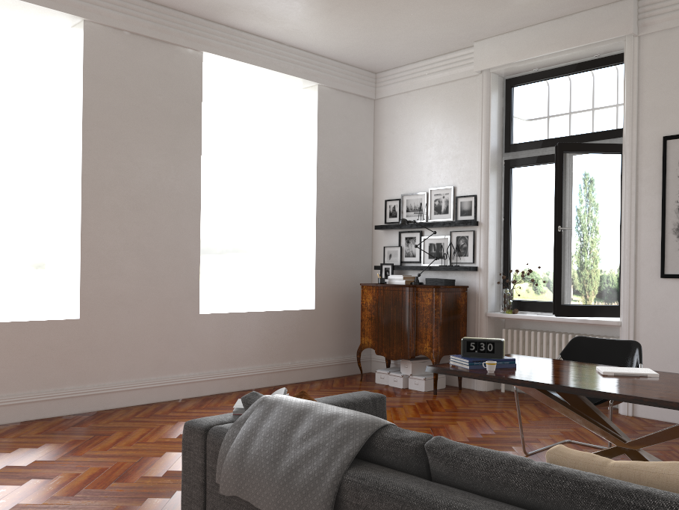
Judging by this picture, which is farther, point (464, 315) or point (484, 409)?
point (464, 315)

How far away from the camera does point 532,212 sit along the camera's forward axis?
7486 millimetres

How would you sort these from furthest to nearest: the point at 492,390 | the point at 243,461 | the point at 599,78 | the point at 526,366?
the point at 492,390 → the point at 599,78 → the point at 526,366 → the point at 243,461

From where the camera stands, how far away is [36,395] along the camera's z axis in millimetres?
5890

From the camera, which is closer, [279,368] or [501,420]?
[501,420]

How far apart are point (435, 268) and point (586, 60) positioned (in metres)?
2.81

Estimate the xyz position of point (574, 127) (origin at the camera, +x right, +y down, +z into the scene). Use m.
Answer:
(2.54, -1.37, 7.16)

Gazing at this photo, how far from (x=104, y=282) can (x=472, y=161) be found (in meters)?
4.27

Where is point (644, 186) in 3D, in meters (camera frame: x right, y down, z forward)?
(2.91, -0.65, 6.31)

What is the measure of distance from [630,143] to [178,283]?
4.71 m

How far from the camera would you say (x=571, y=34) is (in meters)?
6.75

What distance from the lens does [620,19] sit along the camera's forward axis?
639 centimetres

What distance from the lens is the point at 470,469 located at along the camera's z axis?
2.15m

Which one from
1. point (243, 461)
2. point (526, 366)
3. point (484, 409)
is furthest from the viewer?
point (484, 409)

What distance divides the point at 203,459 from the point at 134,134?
438 cm

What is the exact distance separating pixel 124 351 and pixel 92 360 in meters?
0.32

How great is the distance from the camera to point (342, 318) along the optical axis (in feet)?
27.9

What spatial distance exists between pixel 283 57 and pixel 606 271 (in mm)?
4321

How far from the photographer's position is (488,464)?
6.94ft

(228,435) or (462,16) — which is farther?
(462,16)

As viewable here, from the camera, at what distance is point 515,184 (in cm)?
766

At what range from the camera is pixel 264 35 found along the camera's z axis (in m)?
7.55

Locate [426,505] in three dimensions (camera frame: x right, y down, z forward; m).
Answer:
(0.28, 0.80, 2.08)
